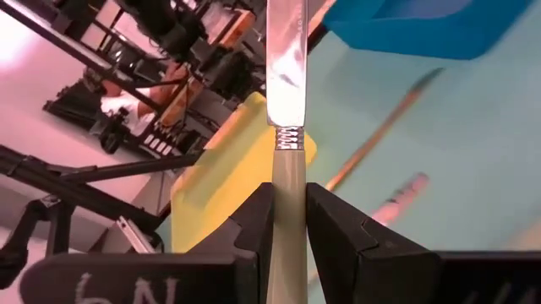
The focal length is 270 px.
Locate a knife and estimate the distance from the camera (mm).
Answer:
(286,80), 98 mm

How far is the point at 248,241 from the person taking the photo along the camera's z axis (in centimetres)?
6.3

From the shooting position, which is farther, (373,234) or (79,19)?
(79,19)

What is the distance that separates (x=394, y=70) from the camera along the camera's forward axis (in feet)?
1.167

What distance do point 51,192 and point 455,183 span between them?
629 mm

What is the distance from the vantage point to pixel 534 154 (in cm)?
19.8

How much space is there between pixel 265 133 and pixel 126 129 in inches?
60.23

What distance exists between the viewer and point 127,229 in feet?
1.866

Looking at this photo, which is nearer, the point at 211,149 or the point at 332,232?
the point at 332,232

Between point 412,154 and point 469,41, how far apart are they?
0.118m

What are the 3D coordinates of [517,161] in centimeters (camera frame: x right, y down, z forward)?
(18.5, 0.7, 20.2)

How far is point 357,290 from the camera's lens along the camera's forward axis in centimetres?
6.4

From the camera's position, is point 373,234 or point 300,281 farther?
point 300,281

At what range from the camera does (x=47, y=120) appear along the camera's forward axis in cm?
349.7

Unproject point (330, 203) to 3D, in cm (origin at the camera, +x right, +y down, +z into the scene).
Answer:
(2.0, 1.6, 8.7)

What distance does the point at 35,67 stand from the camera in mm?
3311

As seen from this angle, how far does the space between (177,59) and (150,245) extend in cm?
37.3

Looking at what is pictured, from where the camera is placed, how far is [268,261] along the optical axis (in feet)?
0.257
